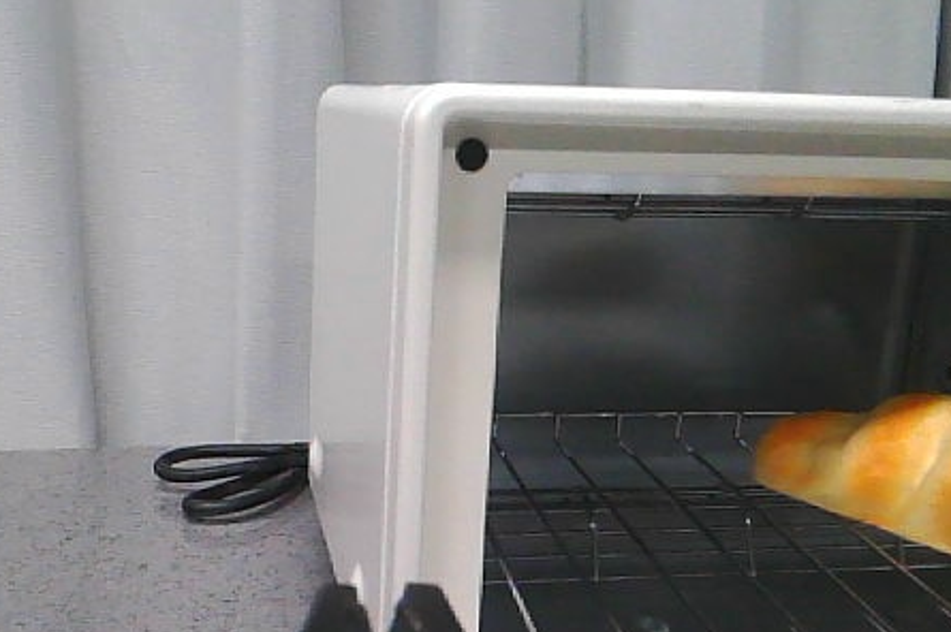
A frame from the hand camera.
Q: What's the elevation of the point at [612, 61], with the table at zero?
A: About 221 mm
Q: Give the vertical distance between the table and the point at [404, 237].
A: About 169 mm
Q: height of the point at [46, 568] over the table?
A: About 0 mm
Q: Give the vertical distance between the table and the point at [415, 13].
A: About 246 mm
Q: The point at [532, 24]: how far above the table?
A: About 241 mm
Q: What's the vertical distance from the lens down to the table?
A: About 204 mm
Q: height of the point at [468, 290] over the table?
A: About 156 mm
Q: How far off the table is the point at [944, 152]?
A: About 190 mm
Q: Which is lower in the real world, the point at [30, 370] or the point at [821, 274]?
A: The point at [30, 370]
